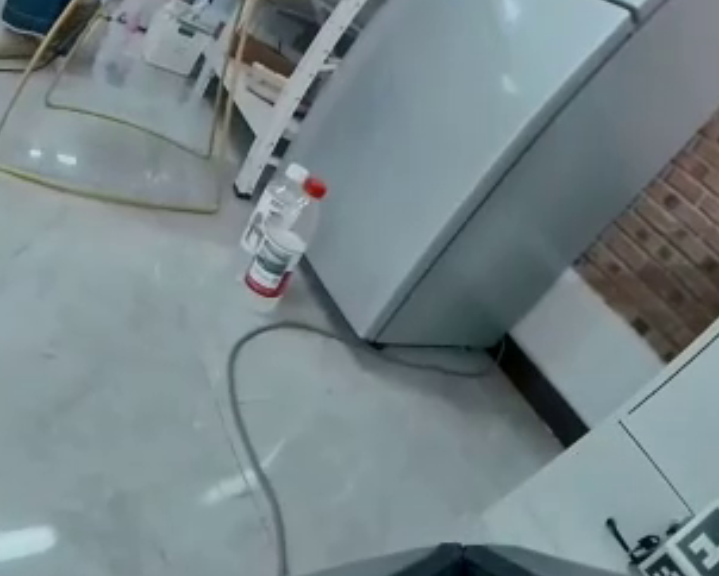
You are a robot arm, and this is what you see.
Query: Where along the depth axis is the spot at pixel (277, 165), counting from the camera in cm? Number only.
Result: 89.1
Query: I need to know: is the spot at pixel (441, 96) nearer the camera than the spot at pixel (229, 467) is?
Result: No
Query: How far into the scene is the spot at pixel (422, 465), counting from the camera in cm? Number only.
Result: 49.1
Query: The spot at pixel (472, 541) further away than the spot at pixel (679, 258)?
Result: No
